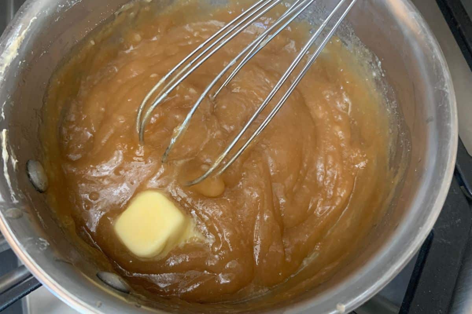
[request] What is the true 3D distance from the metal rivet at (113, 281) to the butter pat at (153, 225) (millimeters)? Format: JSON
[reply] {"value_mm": 27}
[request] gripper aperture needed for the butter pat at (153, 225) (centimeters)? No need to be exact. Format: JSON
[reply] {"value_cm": 3}
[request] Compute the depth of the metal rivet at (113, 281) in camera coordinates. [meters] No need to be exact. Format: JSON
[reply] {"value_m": 0.18}
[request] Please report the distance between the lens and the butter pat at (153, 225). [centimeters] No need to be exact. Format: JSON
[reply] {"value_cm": 20}
